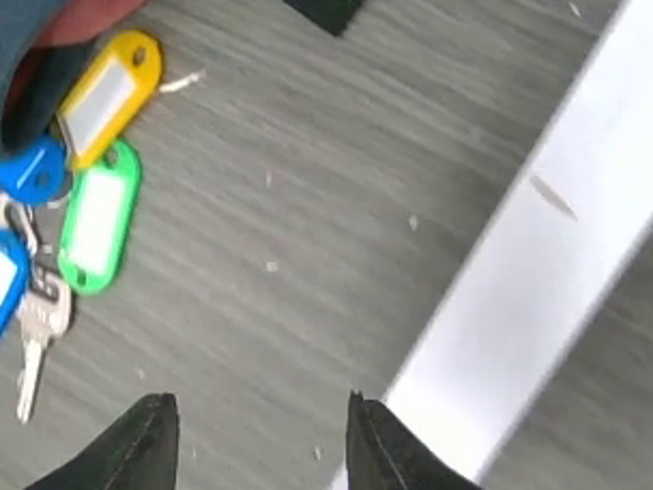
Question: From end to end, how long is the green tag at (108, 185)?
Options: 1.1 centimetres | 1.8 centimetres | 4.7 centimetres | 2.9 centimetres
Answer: 4.7 centimetres

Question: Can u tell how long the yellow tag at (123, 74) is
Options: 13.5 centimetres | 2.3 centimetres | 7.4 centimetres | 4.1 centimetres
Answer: 4.1 centimetres

